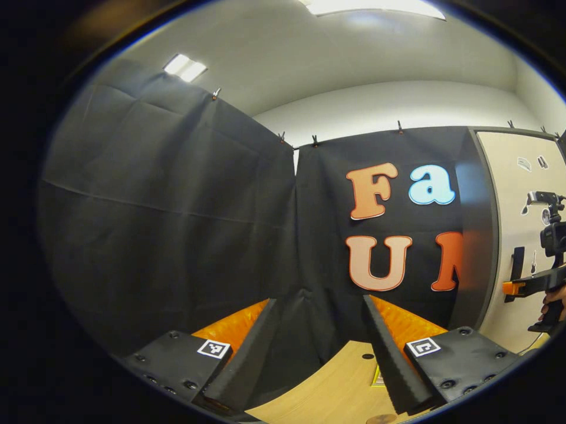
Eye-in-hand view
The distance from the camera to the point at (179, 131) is 544 mm.
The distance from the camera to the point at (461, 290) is 381 mm.
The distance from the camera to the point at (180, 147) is 553 mm.
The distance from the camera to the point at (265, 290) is 770 mm.
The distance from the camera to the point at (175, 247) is 512 mm.
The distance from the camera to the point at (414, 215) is 695 mm.
